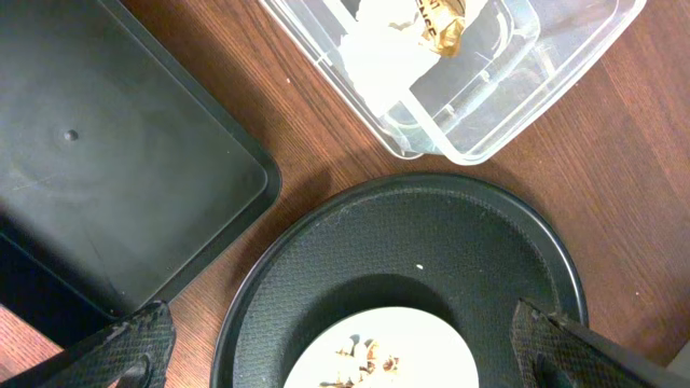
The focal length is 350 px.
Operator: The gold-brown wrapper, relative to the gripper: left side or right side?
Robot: right
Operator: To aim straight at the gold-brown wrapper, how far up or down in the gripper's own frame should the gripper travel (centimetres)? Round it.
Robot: Target offset 7 cm up.
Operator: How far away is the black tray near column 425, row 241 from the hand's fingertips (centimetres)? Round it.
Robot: approx 24 cm
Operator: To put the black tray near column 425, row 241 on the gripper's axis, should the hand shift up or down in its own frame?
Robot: It's down.
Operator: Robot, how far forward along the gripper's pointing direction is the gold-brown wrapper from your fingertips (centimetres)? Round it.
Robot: 23 cm.
